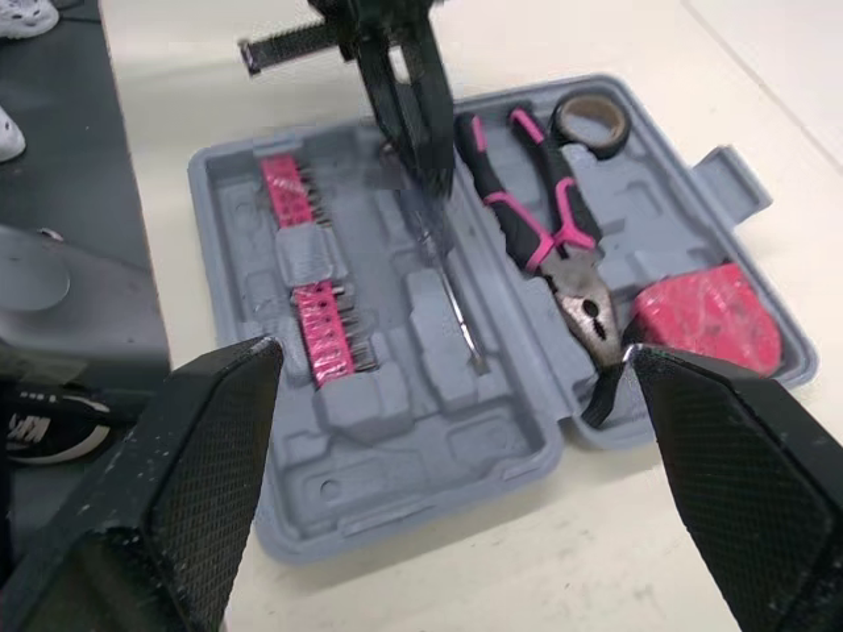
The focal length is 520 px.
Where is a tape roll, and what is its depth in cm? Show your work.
Pixel: (589, 105)
Edges: (554, 108), (629, 134)
Size in pixels = sqrt((629 - 554)^2 + (134 - 108)^2) = 79 px
Actual size: about 4.4 cm
Depth = focal length * actual size / size in pixels = 520 * 4.4 / 79 = 29.0 cm
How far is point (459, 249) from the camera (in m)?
0.239
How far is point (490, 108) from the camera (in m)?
0.284
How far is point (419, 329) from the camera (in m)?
0.220
